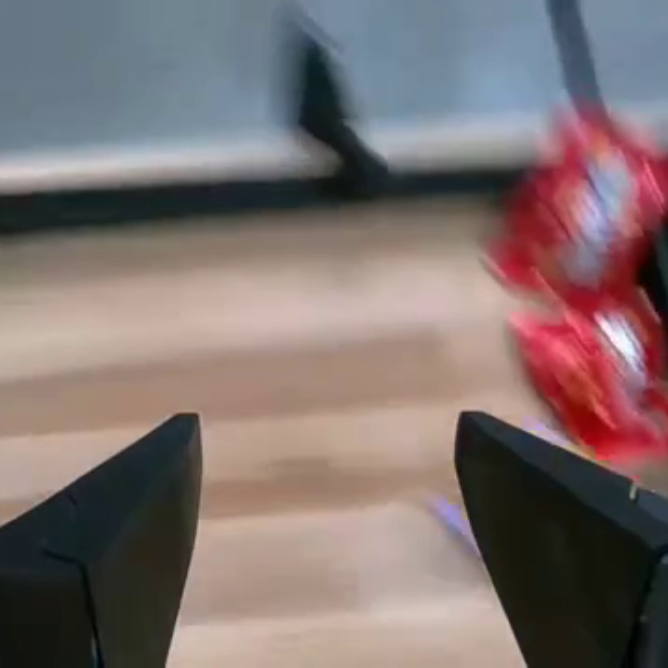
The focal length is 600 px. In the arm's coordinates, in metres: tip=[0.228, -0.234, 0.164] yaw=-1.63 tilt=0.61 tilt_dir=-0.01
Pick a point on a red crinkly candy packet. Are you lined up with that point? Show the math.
Red crinkly candy packet: pixel (592, 203)
Spot straight below the gripper: (317, 467)
Gap right in the picture ≈ 0.129 m
Gap up in the picture ≈ 0.120 m
Picture right, in the arm's axes = (cos(yaw), sin(yaw)) = (cos(-1.63), sin(-1.63)) = (-0.059, -0.998)
Picture up, in the arm's axes = (-sin(yaw), cos(yaw)) = (0.998, -0.059)
Move = gap right × picture right + gap up × picture up = 0.129 × (-0.059, -0.998) + 0.120 × (0.998, -0.059) = (0.112, -0.136) m
New position = tip + move = (0.228, -0.234) + (0.112, -0.136) = (0.340, -0.370) m
Length of the move = √(0.112² + (-0.136)²) = 0.176 m
Lined up (within 0.02 m)? 0.176 ≥ 0.02, so no
